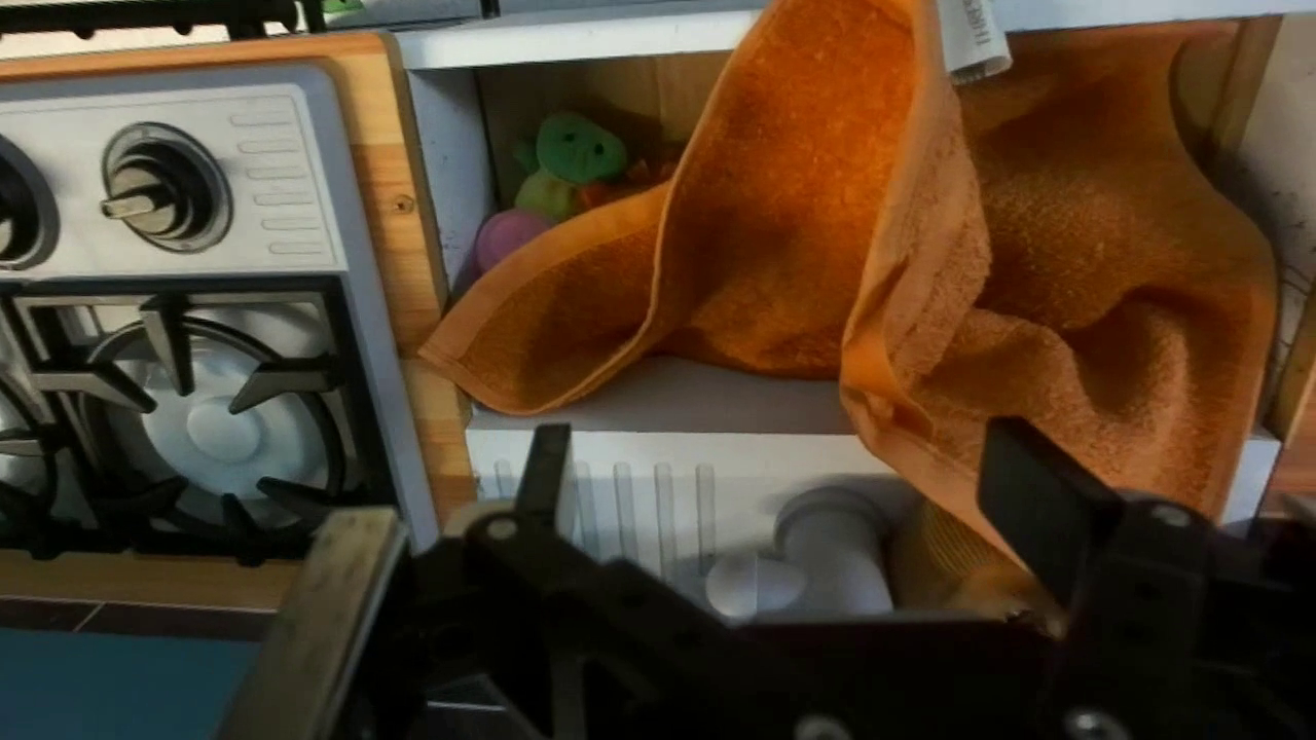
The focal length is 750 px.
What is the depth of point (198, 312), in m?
0.314
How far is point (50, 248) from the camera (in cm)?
30.9
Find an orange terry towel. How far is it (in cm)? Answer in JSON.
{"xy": [971, 250], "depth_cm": 25.3}
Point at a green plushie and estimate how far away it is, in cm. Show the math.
Location: (573, 157)
Endpoints: (522, 208), (602, 128)
Apparent size = √((602 − 522)² + (208 − 128)²) = 113 px
Actual size ≈ 5.6 cm
Depth = focal length × actual size ÷ apparent size = 750 × 5.6 ÷ 113 = 37.2 cm
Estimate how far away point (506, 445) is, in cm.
34.1
